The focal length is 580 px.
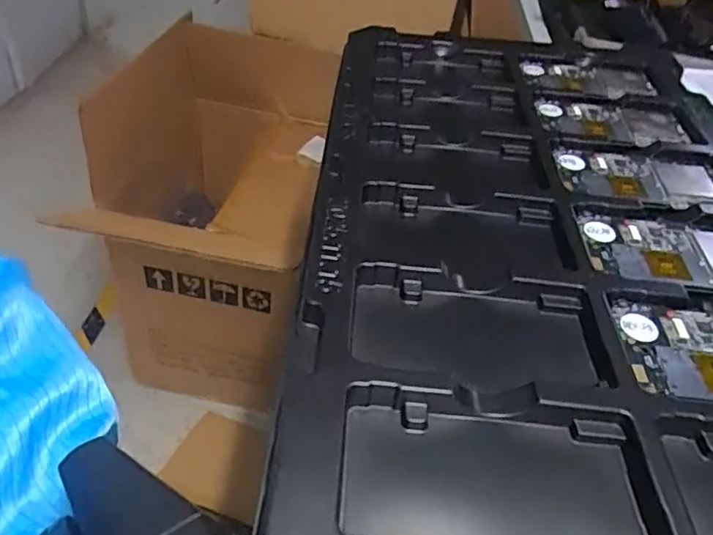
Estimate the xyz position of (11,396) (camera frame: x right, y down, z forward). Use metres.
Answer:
(-0.130, 0.048, 0.217)

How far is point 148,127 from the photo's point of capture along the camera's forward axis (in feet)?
3.219

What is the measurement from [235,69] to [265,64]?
2.45 inches

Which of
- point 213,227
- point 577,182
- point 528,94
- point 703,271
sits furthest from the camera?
point 213,227

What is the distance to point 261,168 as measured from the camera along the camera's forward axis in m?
1.048

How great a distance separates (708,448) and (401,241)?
0.695ft

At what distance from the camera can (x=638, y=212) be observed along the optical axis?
402 mm

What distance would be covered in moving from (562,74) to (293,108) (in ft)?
2.334

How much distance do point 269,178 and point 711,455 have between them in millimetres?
874

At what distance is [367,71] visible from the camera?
1.857 ft

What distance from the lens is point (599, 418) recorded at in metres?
0.271

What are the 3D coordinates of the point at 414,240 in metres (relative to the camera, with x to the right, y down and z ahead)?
(0.040, -0.018, 0.400)

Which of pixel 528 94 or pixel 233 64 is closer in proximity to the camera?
pixel 528 94

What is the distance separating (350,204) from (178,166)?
2.460ft

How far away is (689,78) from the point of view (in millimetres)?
584

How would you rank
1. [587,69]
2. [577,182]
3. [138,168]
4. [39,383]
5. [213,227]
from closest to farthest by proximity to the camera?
[39,383], [577,182], [587,69], [213,227], [138,168]

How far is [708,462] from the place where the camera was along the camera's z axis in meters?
0.270

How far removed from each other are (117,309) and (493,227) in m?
0.807

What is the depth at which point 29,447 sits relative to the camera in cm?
20.9

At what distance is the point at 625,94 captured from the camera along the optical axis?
540mm

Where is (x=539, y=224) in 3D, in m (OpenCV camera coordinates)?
(0.126, -0.029, 0.396)

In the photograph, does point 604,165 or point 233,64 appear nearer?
point 604,165

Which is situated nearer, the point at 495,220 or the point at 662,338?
the point at 662,338
